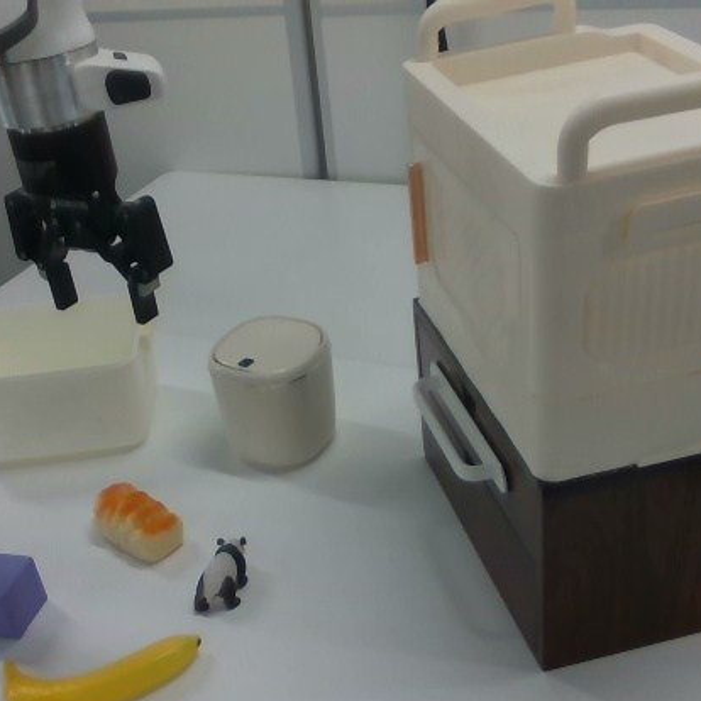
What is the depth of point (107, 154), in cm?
79.0
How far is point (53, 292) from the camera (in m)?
0.88
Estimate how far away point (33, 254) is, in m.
0.87
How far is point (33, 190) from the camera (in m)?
0.79
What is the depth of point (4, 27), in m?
0.67
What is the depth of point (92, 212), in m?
0.80
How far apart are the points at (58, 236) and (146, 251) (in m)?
0.09
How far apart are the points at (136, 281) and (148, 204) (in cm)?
6.3
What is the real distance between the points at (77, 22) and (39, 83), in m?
0.05
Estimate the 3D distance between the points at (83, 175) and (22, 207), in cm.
9.7
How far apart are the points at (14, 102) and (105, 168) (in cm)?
8.3
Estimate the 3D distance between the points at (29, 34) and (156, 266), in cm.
19.0
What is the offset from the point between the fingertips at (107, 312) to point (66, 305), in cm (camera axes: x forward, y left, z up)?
1.9, 3.9, 0.8
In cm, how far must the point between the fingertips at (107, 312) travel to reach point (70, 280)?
4.9
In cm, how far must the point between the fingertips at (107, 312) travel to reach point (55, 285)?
5.1
